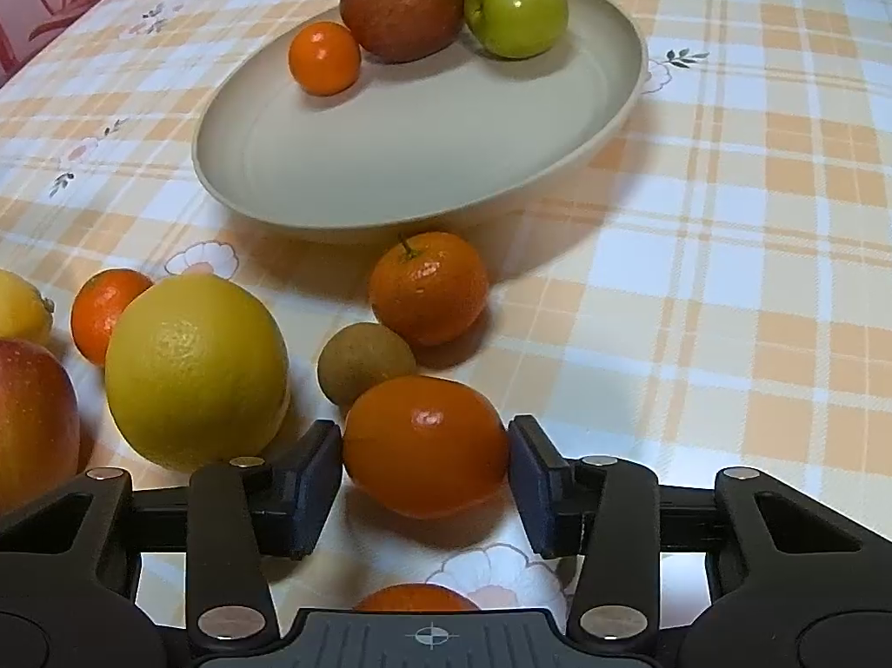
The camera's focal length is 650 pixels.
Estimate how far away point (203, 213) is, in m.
0.281
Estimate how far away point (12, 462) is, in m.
0.164
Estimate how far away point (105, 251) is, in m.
0.283
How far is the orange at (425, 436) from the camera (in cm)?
14.0
